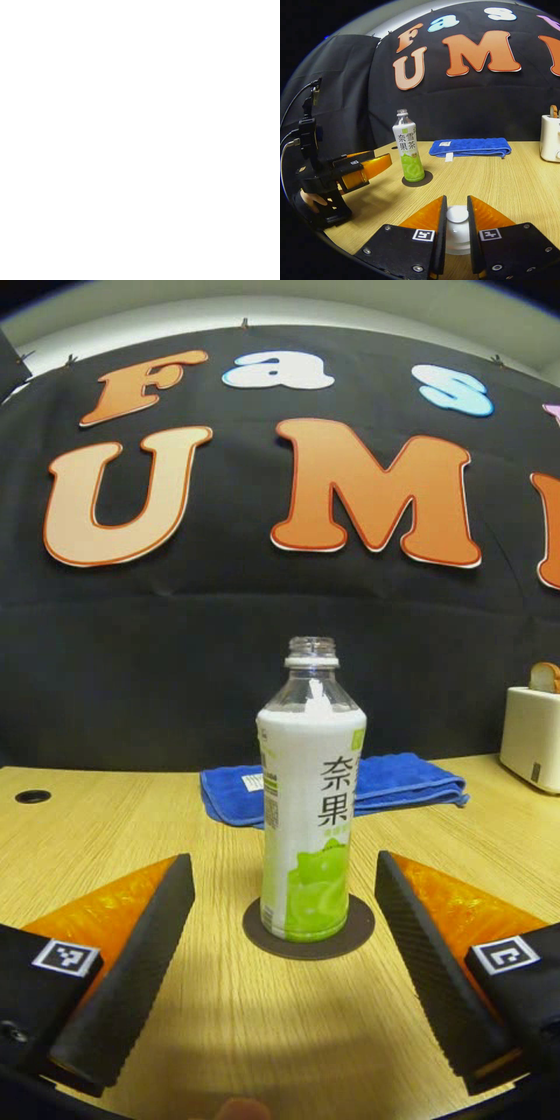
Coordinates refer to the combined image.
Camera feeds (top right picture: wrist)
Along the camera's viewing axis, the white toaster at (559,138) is 19.7 cm out.
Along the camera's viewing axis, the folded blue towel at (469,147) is 51.8 cm out.
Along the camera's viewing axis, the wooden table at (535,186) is 17.6 cm out.
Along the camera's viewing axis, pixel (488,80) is 48.5 cm out.
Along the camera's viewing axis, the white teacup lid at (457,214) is 10.3 cm out.
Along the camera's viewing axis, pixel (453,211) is 11.0 cm out.
